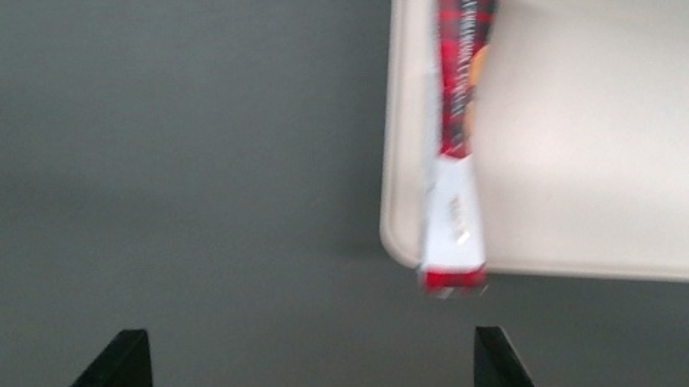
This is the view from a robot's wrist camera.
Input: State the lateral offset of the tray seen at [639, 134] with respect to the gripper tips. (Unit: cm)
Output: right 24.3 centimetres
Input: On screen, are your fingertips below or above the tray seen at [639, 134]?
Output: below
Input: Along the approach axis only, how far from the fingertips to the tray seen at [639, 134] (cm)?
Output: 28.0 centimetres
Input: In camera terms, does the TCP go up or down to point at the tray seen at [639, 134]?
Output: up
